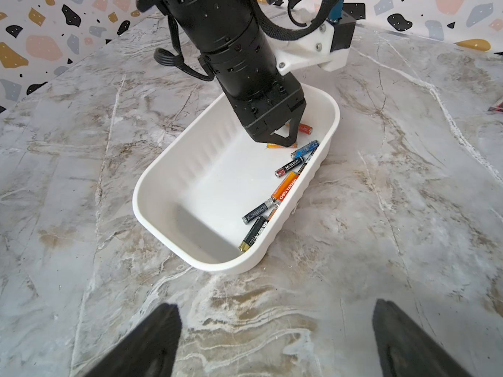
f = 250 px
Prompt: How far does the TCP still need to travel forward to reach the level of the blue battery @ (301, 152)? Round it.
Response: 25 cm.

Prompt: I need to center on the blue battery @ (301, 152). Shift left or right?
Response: Right.

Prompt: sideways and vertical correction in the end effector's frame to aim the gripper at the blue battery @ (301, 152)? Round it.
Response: 3 cm right, then 4 cm down.

